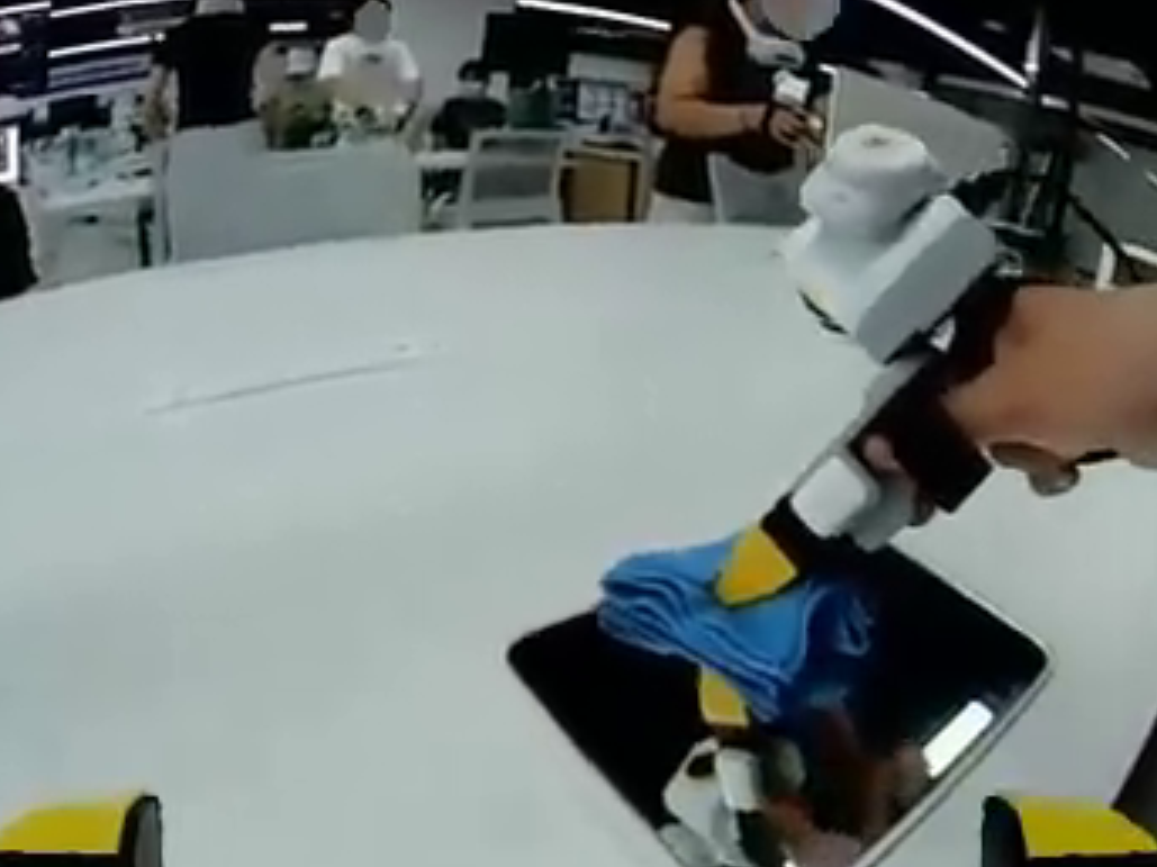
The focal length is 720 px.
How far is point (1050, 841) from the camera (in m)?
0.078
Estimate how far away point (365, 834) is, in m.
0.227
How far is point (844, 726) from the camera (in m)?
0.274
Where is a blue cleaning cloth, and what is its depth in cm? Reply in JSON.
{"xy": [794, 646], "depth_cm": 27.9}
